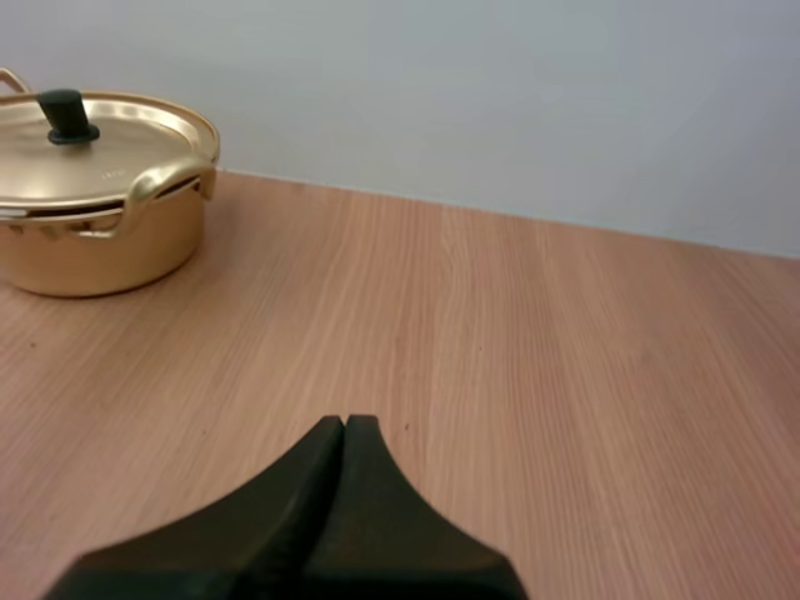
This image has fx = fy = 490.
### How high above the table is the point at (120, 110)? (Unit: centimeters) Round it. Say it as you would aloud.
seven centimetres

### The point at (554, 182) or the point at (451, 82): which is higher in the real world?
the point at (451, 82)

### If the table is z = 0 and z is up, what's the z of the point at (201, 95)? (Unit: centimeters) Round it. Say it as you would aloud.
six centimetres

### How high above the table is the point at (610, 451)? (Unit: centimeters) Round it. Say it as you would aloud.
zero centimetres

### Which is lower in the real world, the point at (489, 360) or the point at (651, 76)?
the point at (489, 360)

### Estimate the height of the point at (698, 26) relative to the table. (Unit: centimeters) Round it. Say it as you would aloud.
seventeen centimetres

